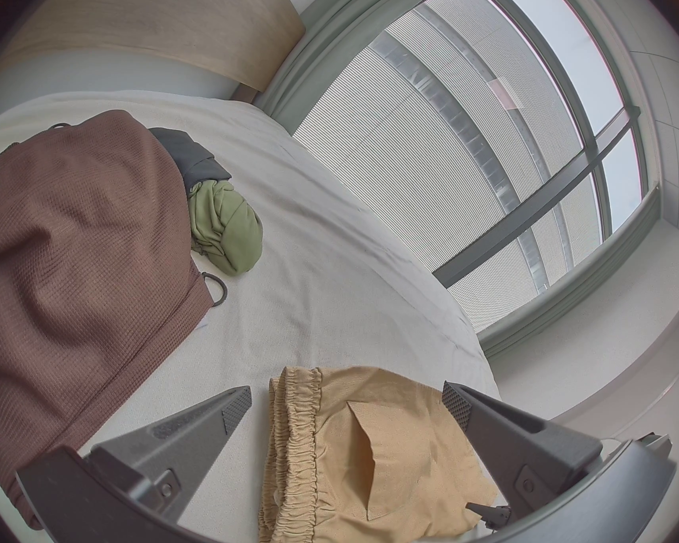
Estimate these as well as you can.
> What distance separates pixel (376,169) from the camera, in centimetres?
110.7 centimetres
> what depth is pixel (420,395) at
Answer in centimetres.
28.5 centimetres
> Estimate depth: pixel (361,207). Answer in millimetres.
921 millimetres
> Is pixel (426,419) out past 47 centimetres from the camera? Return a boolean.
False
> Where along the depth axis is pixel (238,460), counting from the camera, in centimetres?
11.2 centimetres
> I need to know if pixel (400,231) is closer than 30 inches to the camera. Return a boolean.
False
